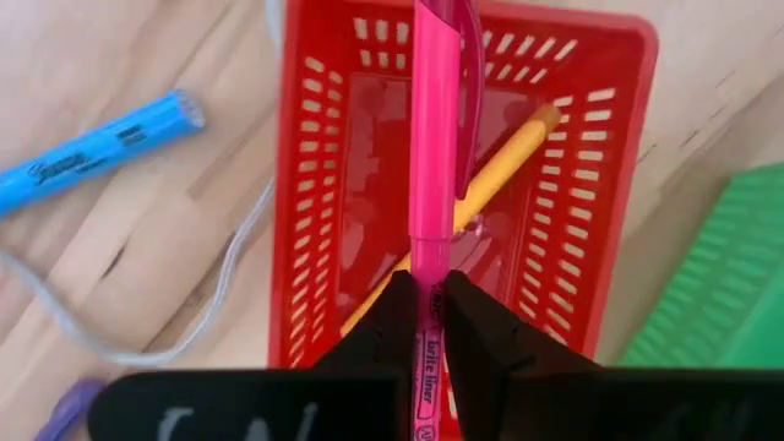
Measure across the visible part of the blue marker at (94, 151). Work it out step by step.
Actual size: about 1.6 cm
Opposite edges: (87, 134), (104, 172)
Size in pixels = sqrt((104 - 87)^2 + (172 - 134)^2) = 42 px
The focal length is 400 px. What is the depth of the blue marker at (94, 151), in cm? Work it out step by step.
Depth = focal length * actual size / size in pixels = 400 * 1.6 / 42 = 15.2 cm
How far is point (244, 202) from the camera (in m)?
0.185
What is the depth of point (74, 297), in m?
0.193
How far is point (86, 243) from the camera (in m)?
0.188
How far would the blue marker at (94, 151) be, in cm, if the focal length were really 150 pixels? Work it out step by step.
Depth = focal length * actual size / size in pixels = 150 * 1.6 / 42 = 5.7 cm
